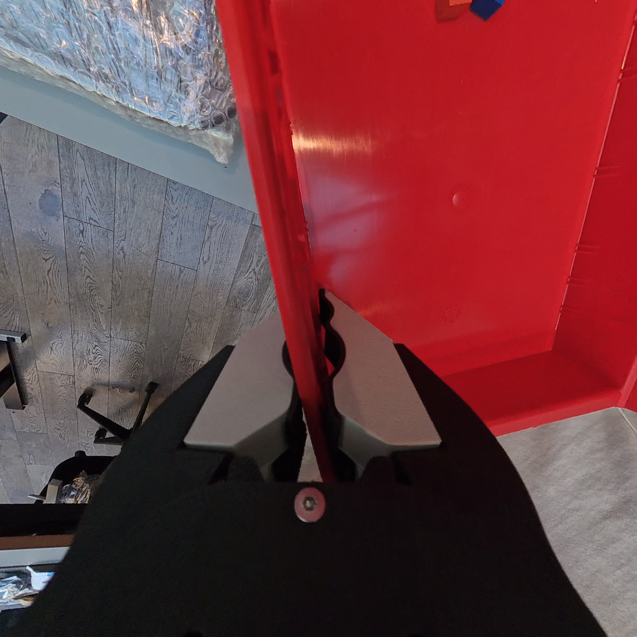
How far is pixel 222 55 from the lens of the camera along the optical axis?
0.518 feet

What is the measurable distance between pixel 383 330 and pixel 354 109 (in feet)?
0.417

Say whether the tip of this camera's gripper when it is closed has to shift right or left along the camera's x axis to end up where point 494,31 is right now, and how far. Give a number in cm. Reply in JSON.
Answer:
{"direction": "right", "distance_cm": 8.6}

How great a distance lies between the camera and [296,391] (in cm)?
7.5

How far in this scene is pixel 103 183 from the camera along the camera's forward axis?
98.8cm

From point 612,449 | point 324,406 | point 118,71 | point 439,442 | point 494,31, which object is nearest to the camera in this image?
point 439,442

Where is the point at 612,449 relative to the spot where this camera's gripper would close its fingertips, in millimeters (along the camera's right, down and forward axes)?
(272, 135, 95)

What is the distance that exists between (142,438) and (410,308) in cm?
16.2

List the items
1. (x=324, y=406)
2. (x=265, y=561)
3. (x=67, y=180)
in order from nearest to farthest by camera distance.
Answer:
(x=265, y=561) → (x=324, y=406) → (x=67, y=180)

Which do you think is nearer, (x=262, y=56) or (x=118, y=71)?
(x=262, y=56)

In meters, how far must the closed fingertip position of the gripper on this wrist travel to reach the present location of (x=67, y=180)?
1.310

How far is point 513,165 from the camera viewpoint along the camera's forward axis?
15.6 cm

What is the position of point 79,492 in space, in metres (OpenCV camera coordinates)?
(-1.110, 0.809, 1.243)

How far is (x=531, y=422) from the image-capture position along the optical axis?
17.0 centimetres

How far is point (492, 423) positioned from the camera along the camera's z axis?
16.7 centimetres

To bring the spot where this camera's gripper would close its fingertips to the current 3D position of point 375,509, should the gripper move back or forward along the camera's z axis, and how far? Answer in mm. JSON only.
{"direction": "back", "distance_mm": 103}

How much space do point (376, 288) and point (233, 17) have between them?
14.0cm

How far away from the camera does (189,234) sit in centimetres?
114.5

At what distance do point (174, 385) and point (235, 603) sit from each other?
191.6 centimetres

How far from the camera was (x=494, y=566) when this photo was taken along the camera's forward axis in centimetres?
4.3

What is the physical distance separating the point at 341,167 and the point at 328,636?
165mm

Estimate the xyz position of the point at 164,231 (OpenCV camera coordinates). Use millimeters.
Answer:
(-645, -364, 1122)

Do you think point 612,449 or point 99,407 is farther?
point 99,407

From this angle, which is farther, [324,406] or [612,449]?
[612,449]

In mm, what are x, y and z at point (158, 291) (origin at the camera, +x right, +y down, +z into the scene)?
(-768, -128, 1283)

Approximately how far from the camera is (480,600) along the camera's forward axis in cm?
4.0

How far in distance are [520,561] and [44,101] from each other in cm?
34.6
